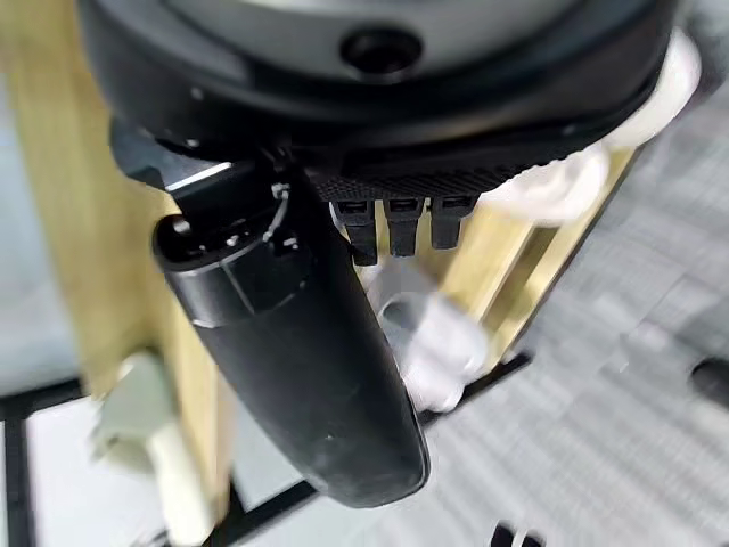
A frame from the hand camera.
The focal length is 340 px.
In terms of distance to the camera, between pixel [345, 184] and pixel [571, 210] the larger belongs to pixel [571, 210].
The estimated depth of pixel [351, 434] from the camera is 72 mm.
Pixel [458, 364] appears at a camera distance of 468 mm.
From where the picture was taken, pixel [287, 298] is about 56 mm away.
